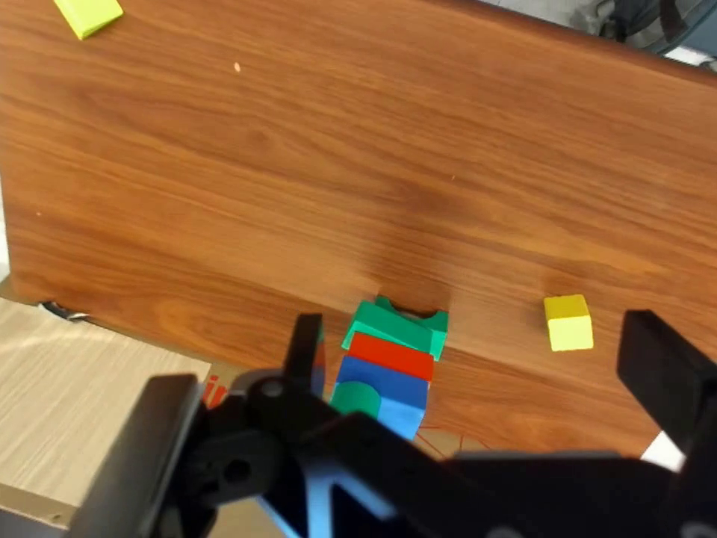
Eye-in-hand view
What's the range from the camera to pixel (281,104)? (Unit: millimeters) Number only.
384
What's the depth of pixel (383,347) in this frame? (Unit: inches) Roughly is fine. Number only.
15
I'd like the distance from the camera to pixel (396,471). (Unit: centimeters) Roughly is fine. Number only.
8
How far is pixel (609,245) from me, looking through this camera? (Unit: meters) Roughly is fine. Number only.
0.39
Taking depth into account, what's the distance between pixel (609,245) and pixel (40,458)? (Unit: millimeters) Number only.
459
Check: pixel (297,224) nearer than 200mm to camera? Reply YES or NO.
NO
